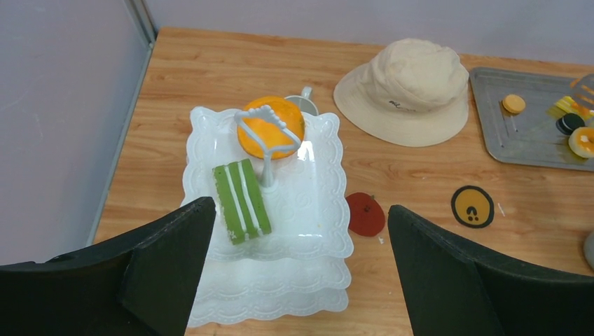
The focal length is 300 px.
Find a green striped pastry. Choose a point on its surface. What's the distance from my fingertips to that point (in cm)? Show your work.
Where the fingertips would meet: at (301, 208), depth ≈ 14.9 cm
Green striped pastry: at (238, 188), depth ≈ 24.8 cm
Ahead = object depth - fingertip depth = 24.8 - 14.9 = 9.9 cm
Right of the fingertips ≈ -5.2 cm
Down from the fingertips ≈ -0.4 cm
Straight-line distance = √(ahead² + right² + down²) = √(9.9² + (-5.2)² + (-0.4)²) = 11.2 cm
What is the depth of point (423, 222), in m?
0.11
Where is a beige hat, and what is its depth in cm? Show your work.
Pixel: (401, 96)
Edge pixels: (364, 130), (460, 63)
Apparent size = √((460 - 364)² + (130 - 63)²) = 117 px
Real size ≈ 21.6 cm
Distance = focal length × real size / apparent size = 300 × 21.6 / 117 = 55.4 cm
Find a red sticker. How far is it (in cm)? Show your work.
Pixel: (368, 217)
Edge pixels: (364, 193), (368, 236)
Apparent size = √((368 - 364)² + (236 - 193)²) = 43 px
Real size ≈ 7.9 cm
Distance = focal length × real size / apparent size = 300 × 7.9 / 43 = 55.1 cm
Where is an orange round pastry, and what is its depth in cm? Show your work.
Pixel: (576, 145)
Edge pixels: (581, 127), (581, 157)
Apparent size = 157 - 127 = 30 px
Real size ≈ 6.4 cm
Distance = focal length × real size / apparent size = 300 × 6.4 / 30 = 64.0 cm
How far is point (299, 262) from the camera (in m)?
0.38
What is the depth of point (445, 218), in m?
0.56
